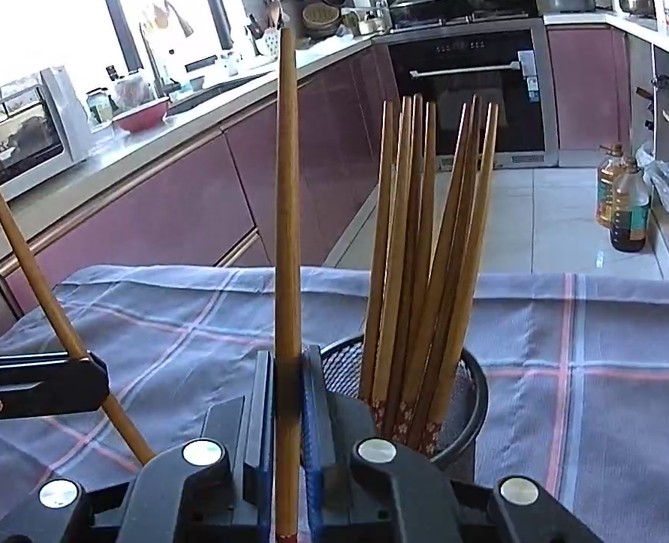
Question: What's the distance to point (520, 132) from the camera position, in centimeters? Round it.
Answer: About 219 centimeters.

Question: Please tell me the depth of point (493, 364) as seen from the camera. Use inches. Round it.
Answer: About 12 inches.

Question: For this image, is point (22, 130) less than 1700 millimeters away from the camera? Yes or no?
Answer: Yes.

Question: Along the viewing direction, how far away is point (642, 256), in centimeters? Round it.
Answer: About 147 centimeters.

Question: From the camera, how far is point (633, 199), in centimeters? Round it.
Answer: About 146 centimeters.

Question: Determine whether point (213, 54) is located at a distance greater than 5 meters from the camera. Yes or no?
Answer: No.

